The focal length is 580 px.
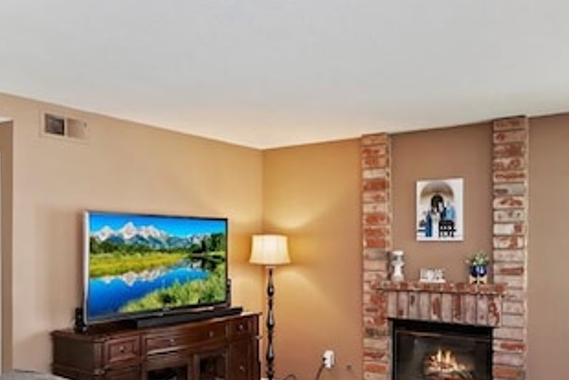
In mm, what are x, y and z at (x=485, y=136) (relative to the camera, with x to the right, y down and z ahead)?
(1631, -430, 4520)

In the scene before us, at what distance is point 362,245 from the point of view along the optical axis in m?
5.19

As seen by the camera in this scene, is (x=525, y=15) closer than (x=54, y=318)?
Yes

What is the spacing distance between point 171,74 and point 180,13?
3.03 ft

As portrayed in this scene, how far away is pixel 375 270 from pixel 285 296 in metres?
1.14

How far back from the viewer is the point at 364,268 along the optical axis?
5109 millimetres

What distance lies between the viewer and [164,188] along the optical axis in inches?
197

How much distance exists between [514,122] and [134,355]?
323cm

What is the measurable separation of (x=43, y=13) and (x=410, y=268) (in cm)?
338

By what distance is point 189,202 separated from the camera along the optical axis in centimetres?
522

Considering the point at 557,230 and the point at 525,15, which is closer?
the point at 525,15

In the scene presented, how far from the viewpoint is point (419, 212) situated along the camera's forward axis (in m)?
4.86

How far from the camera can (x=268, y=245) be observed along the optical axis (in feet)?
17.9

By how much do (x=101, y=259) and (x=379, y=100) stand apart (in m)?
2.24

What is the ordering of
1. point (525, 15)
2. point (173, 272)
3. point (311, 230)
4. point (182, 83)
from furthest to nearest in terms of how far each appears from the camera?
point (311, 230) → point (173, 272) → point (182, 83) → point (525, 15)

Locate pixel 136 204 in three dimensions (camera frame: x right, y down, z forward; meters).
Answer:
(-1.14, 0.13, 4.78)

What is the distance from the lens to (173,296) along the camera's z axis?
4.68 m

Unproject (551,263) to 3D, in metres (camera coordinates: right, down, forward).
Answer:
(2.02, 0.55, 4.10)

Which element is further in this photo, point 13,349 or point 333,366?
point 333,366

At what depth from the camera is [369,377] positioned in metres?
5.00

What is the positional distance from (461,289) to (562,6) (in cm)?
264

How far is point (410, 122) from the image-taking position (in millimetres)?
4612

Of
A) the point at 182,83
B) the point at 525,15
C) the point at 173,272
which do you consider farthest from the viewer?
the point at 173,272
